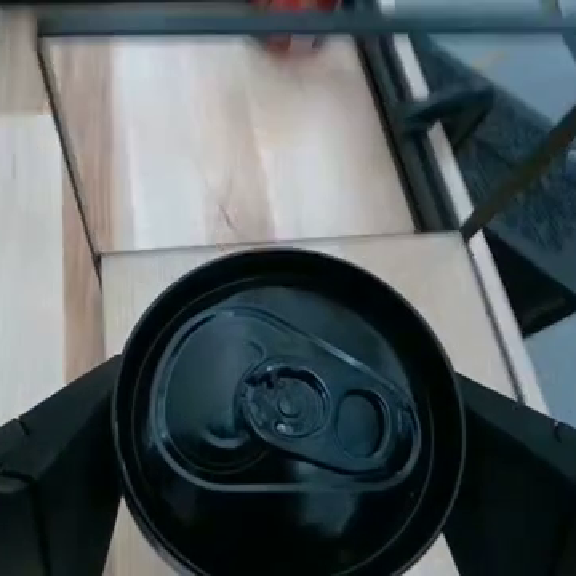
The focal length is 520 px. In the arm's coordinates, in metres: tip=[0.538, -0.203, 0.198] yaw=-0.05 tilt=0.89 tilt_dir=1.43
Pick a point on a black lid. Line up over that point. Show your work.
Black lid: at (285, 386)
Going straight down, the gripper lands at: (272, 378)
Gap right in the image ≈ -0.002 m
Gap up in the image ≈ -0.011 m
Image right, in the arm's axes = (cos(yaw), sin(yaw)) = (cos(-0.05), sin(-0.05)) = (0.999, -0.050)
Image up, in the arm's axes = (-sin(yaw), cos(yaw)) = (0.050, 0.999)
Move = gap right × image right + gap up × image up = -0.002 × (0.999, -0.050) + (-0.011) × (0.050, 0.999) = (-0.003, -0.011) m
Goal = tip + move = (0.538, -0.203) + (-0.003, -0.011) = (0.535, -0.214) m
Length of the move = √((-0.003)² + (-0.011)²) = 0.011 m
Lined up before the move (within 0.02 m)? 0.011 < 0.02, so yes
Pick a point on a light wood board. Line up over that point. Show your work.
Light wood board: at (232, 151)
Going straight down, the gripper lands at: (272, 378)
Gap right in the image ≈ 0.013 m (measured parallel to the ground, though from here the point appears left of the landing spot)
Gap up in the image ≈ 0.221 m
Image right, in the arm's axes = (cos(yaw), sin(yaw)) = (cos(-0.05), sin(-0.05)) = (0.999, -0.050)
Image up, in the arm's axes = (-sin(yaw), cos(yaw)) = (0.050, 0.999)
Move = gap right × image right + gap up × image up = 0.013 × (0.999, -0.050) + 0.221 × (0.050, 0.999) = (0.024, 0.220) m
Goal = tip + move = (0.538, -0.203) + (0.024, 0.220) = (0.562, 0.017) m
Length of the move = √(0.024² + 0.220²) = 0.221 m
Lined up before the move (within 0.02 m)? 0.221 ≥ 0.02, so no
